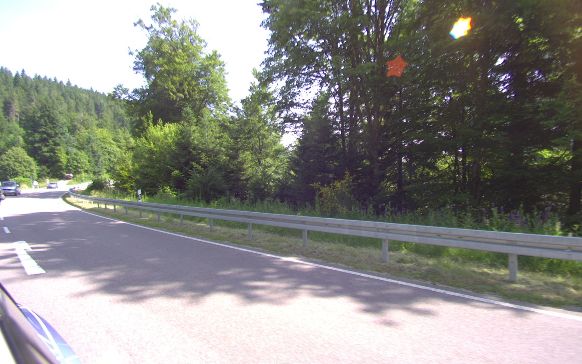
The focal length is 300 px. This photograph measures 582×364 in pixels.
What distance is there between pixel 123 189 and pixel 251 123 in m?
20.8

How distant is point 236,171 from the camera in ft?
73.9

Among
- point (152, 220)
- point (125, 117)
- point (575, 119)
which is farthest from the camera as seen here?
point (125, 117)

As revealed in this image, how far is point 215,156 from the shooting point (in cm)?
2518

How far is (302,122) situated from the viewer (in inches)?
781

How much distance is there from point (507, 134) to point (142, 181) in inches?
1127

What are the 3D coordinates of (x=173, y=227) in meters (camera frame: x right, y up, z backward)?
(-4.17, -1.68, -11.14)

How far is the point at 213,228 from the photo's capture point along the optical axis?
11278mm

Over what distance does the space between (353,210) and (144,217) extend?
10.1 metres

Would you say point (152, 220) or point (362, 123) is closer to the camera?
point (152, 220)

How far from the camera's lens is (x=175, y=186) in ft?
81.4

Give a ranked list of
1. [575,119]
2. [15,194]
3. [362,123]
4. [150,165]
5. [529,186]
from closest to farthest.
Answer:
[575,119]
[529,186]
[362,123]
[150,165]
[15,194]

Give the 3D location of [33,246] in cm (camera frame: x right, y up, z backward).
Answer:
(-650, -164, -777)

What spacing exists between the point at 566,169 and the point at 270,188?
1376 centimetres

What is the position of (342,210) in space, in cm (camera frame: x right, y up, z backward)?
(198, -99, -1062)

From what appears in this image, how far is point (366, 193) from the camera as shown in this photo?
16.1 meters

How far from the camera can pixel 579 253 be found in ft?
12.9

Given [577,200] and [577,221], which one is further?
[577,200]

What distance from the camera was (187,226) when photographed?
11.1 meters

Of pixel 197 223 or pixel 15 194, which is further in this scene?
pixel 15 194

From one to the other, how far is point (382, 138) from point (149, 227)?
40.4ft

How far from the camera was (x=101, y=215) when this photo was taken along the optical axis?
16.6 meters

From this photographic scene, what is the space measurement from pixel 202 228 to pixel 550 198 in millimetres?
12778
